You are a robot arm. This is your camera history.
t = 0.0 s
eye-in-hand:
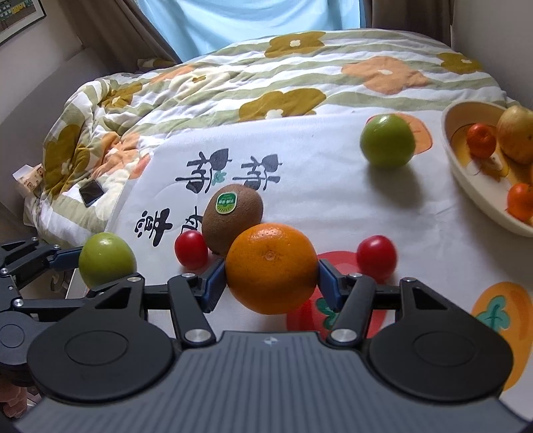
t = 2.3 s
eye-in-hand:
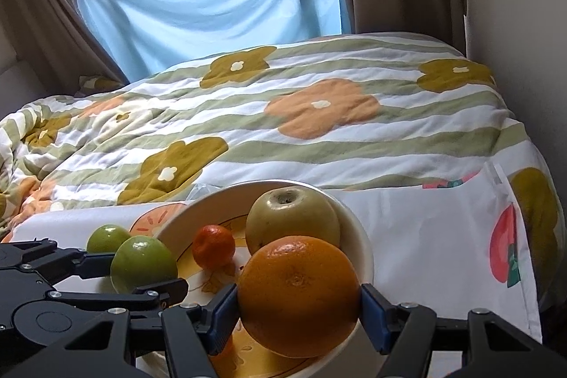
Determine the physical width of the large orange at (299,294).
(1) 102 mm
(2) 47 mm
(2) 47 mm
